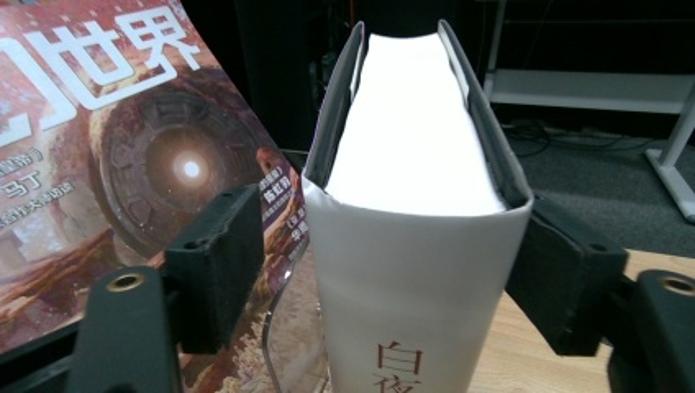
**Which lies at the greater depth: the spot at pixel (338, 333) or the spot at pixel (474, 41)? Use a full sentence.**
Of the spot at pixel (338, 333) and the spot at pixel (474, 41), the more distant from the viewpoint is the spot at pixel (474, 41).

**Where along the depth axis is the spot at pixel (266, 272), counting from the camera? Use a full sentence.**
From the lens, the spot at pixel (266, 272) is about 228 mm away.

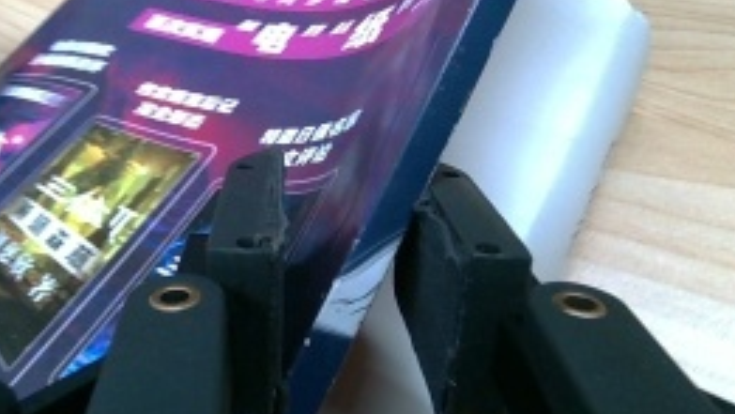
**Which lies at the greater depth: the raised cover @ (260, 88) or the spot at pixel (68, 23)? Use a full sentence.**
Of the raised cover @ (260, 88) and the spot at pixel (68, 23), the more distant from the viewpoint is the spot at pixel (68, 23).

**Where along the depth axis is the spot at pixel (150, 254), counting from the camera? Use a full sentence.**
From the lens, the spot at pixel (150, 254) is about 125 mm away.

